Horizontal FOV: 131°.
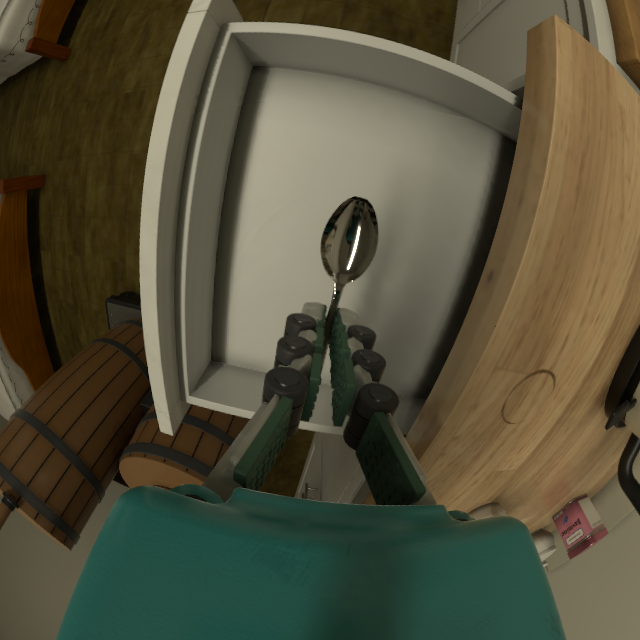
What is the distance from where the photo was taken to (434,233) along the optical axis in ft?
0.906

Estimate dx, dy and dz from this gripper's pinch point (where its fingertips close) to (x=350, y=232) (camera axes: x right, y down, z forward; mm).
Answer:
(12, -55, -8)

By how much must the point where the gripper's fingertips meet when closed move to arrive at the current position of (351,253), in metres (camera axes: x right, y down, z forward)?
(0.013, -0.045, -0.003)

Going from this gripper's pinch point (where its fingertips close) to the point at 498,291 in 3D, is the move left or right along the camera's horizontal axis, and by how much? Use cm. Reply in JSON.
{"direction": "right", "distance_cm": 11.4}

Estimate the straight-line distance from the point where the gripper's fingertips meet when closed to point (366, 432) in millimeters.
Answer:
68

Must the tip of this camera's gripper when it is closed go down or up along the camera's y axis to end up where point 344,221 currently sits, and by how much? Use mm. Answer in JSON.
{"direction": "up", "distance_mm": 60}

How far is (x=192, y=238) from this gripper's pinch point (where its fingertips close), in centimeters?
15.6

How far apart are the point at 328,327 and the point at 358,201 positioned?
0.070m

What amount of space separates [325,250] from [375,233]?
0.089 feet

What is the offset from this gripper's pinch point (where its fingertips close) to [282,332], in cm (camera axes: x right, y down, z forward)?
(-4.9, 0.6, 18.1)

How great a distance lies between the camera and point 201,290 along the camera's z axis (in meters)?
0.271

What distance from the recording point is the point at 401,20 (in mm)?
607

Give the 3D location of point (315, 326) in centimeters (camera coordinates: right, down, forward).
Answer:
(-0.2, 0.3, 13.3)

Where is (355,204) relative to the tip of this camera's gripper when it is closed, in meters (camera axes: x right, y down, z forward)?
(0.014, -0.067, -0.018)

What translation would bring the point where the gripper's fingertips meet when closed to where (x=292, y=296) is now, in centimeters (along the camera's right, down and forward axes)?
(-3.5, -3.5, 16.2)

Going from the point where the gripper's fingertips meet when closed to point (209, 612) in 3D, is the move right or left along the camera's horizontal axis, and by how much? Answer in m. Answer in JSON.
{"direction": "left", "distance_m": 0.018}

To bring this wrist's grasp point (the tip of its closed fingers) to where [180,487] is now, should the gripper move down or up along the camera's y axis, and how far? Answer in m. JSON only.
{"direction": "down", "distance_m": 0.027}

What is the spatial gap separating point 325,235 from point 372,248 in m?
0.025

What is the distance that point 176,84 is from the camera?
0.130 meters

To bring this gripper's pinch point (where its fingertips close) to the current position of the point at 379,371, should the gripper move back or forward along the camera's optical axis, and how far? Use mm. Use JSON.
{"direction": "back", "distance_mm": 40}
